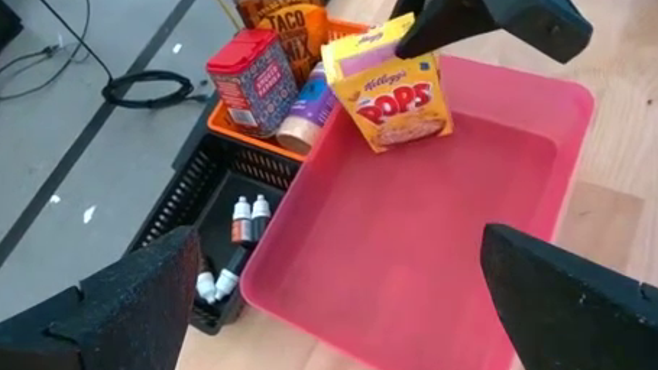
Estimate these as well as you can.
<question>Determine whether pixel 203,36 is positioned farther from the camera than pixel 647,243. Return a boolean.</question>
<answer>true</answer>
<question>Find the depth of pixel 340,165. [cm]</question>
<answer>43.3 centimetres</answer>
<question>Is pixel 57,116 at less than 100 centimetres from the camera? Return a boolean.</question>
<answer>false</answer>
<question>Out of pixel 6,195 and pixel 631,161, which is closer in?</question>
<answer>pixel 631,161</answer>
